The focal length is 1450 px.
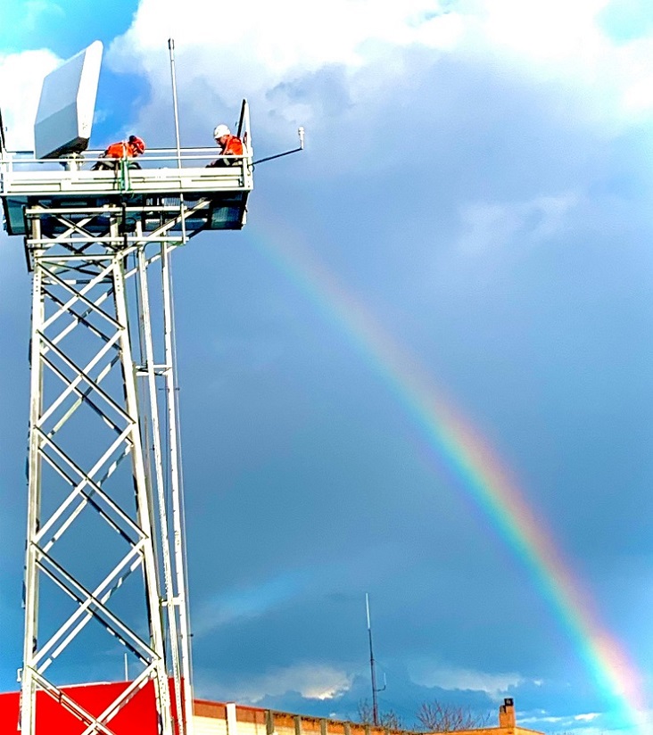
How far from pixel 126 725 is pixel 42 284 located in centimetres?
1360

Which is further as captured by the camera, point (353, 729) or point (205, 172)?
point (353, 729)

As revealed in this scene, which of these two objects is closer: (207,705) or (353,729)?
(207,705)

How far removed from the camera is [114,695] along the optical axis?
1743 inches

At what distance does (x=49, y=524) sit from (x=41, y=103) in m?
13.5

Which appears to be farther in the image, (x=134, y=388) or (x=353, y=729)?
(x=353, y=729)

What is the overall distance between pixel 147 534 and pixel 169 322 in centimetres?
638

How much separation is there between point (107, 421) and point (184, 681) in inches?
308

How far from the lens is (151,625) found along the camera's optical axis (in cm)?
4094

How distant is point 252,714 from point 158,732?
6481 mm

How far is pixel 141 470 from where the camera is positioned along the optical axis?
137ft

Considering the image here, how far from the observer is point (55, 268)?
43594 mm

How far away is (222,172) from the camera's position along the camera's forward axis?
1745 inches

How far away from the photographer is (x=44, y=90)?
149 ft

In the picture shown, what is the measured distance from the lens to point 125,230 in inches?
1748

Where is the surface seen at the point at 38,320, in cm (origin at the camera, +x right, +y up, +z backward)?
(-841, 137, -4247)

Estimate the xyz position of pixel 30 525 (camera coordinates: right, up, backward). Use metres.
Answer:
(-8.31, -4.45, -40.81)

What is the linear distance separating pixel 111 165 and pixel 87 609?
1328 cm

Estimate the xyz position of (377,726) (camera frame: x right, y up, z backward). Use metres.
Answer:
(2.07, -14.51, -58.69)

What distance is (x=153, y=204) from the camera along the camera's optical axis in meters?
44.5

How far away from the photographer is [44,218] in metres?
43.7
